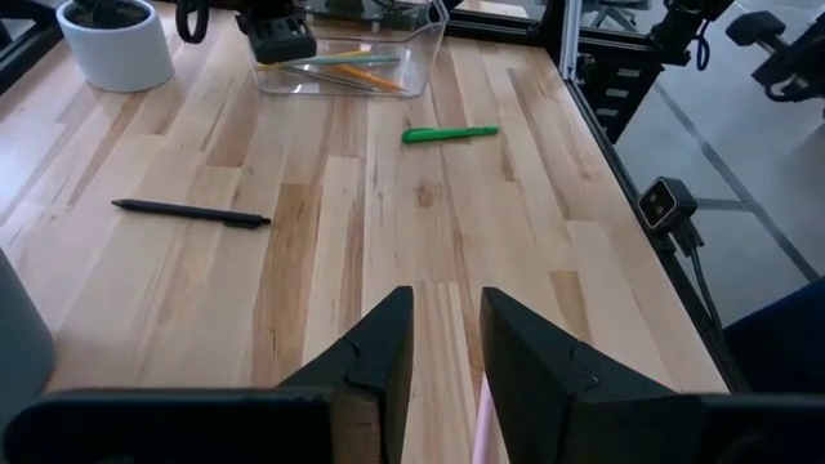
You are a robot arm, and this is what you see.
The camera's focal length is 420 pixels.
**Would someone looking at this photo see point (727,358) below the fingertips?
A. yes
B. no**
A. yes

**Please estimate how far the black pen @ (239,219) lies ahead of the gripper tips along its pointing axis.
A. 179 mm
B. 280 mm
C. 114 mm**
B. 280 mm

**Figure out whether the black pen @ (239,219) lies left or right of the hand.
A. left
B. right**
A. left

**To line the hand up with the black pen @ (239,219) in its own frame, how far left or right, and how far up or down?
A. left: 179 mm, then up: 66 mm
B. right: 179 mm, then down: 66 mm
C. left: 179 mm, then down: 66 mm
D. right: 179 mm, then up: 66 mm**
C. left: 179 mm, then down: 66 mm

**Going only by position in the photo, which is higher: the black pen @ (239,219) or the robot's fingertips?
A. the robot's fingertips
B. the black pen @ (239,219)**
B. the black pen @ (239,219)

